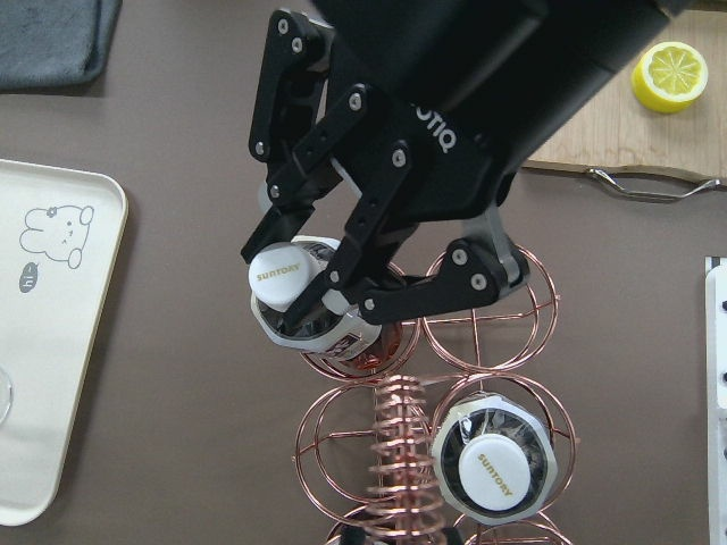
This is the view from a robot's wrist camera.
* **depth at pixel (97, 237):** 0.482 m
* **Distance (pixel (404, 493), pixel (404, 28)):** 0.336 m
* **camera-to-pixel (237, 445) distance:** 0.445 m
